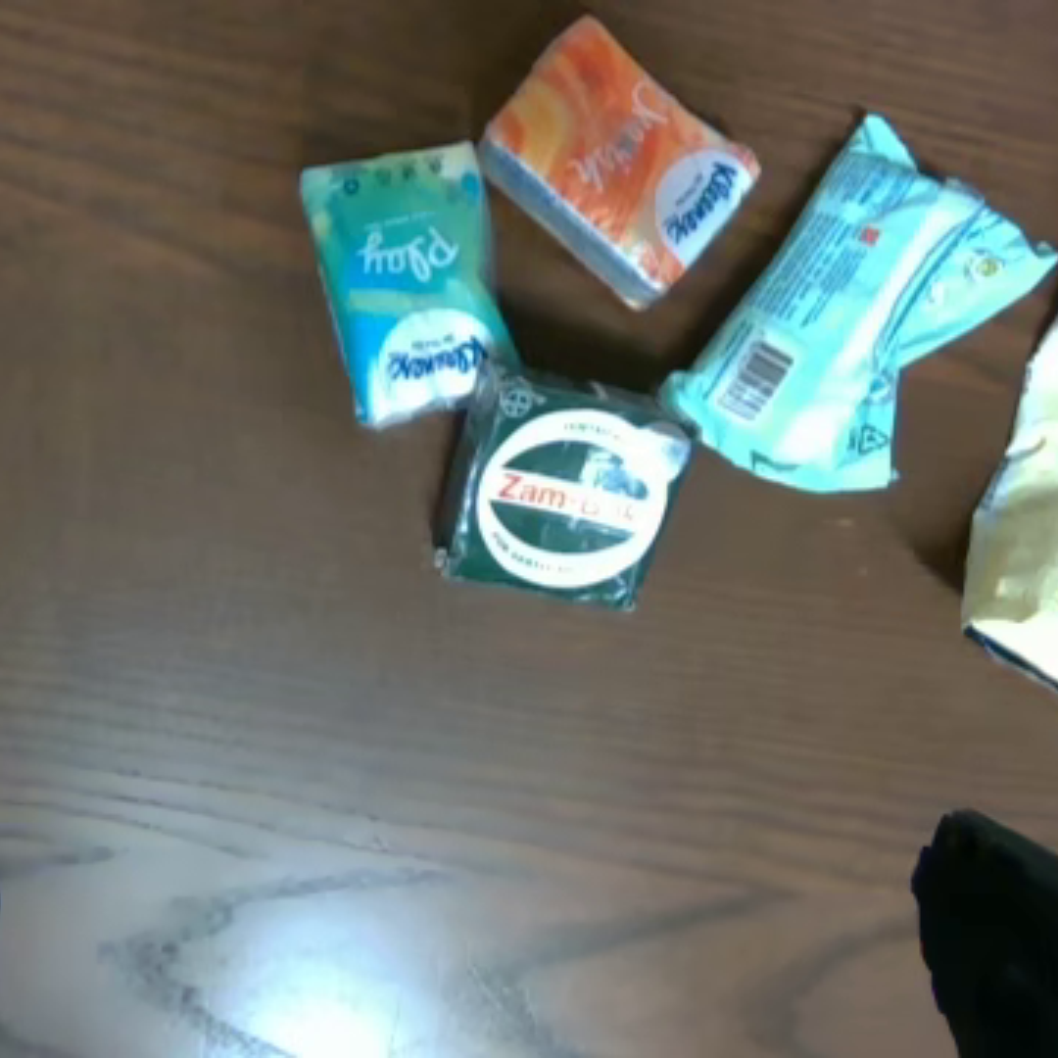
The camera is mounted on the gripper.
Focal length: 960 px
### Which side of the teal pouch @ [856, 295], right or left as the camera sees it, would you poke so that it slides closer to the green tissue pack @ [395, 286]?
right

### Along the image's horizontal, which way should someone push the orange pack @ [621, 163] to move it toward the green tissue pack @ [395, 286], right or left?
left

